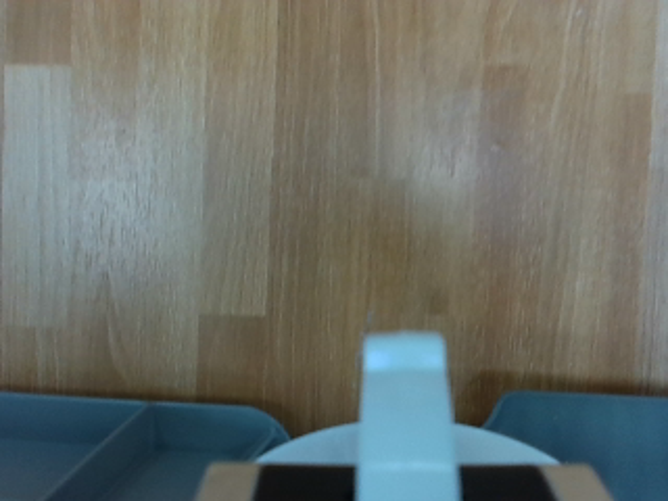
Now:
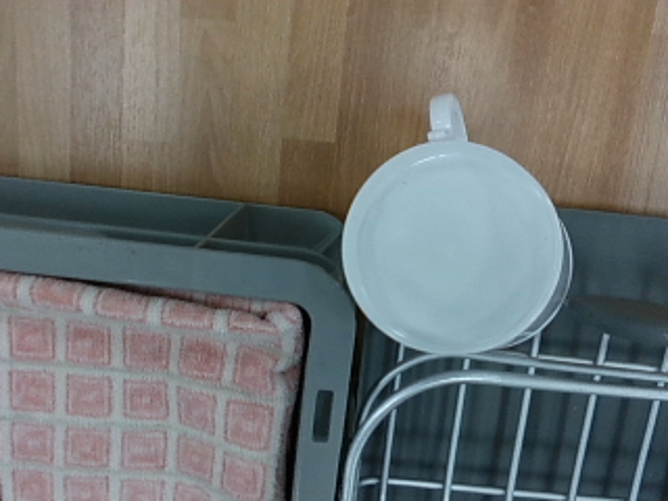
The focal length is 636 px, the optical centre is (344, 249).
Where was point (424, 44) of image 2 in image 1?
[368, 193]
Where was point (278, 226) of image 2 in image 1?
[193, 430]
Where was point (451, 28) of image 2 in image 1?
[400, 172]
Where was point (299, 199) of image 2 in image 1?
[224, 389]
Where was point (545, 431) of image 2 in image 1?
out of view
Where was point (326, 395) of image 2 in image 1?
out of view
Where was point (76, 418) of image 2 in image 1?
out of view
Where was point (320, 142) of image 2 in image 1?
[247, 317]
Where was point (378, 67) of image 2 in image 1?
[314, 223]
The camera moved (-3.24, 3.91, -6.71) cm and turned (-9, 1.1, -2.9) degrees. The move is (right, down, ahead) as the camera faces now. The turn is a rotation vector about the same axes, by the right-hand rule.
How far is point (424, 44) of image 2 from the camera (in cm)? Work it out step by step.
Same point in image 1: (368, 193)
Lens distortion: small
Corrected for the turn = (368, 193) rotated by (9, -1.1, 2.9) degrees = (362, 91)
Parallax in x = 362 - 424 = -62 px
Pixels from centre = 362 - 344 = 18 px
Depth = (focal length * move right - pixels from centre * move ahead) / parallax = (636 * (-3.24) - 18 * (-6.71)) / (-62) = (-2060.64 - (-120.78)) / (-62) = -1939.86 / (-62) = 31.3 cm
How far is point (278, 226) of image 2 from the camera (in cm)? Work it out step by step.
Same point in image 1: (193, 430)
Lens distortion: small
Corrected for the turn = (193, 430) rotated by (9, -1.1, 2.9) degrees = (179, 319)
Parallax in x = 179 - 278 = -99 px
Pixels from centre = 179 - 344 = -165 px
Depth = (focal length * move right - pixels from centre * move ahead) / parallax = (636 * (-3.24) - (-165) * (-6.71)) / (-99) = (-2060.64 - 1107.15) / (-99) = -3167.79 / (-99) = 32.0 cm
